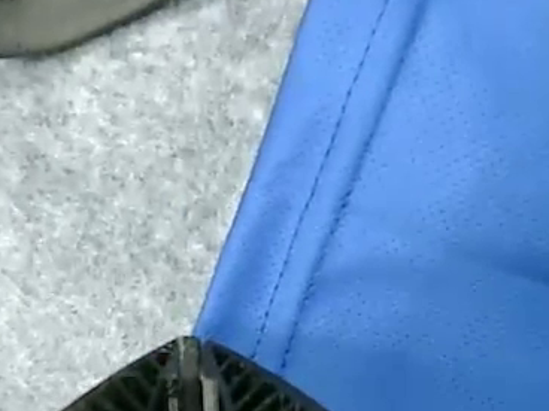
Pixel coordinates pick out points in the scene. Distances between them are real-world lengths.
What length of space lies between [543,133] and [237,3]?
62 mm

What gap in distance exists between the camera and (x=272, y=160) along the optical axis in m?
0.129

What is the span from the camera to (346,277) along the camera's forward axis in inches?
5.05

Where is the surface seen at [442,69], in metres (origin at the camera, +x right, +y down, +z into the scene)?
(0.031, -0.025, 0.130)

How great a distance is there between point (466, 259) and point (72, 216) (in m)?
0.076

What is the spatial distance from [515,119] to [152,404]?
83 millimetres

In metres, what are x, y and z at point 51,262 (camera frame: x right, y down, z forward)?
(-0.044, 0.011, 0.131)

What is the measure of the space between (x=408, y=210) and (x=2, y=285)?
3.17 inches

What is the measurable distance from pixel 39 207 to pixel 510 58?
3.69 inches

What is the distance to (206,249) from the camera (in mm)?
131

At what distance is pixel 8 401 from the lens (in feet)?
0.429

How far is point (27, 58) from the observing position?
0.132 meters

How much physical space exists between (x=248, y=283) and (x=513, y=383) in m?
0.054

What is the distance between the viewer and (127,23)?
132 millimetres

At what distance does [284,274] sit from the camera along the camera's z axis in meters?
0.127

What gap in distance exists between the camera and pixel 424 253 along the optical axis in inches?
5.11

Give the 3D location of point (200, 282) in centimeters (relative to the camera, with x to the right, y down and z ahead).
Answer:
(-1.4, 1.5, 13.1)

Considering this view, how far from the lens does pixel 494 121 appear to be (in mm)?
130
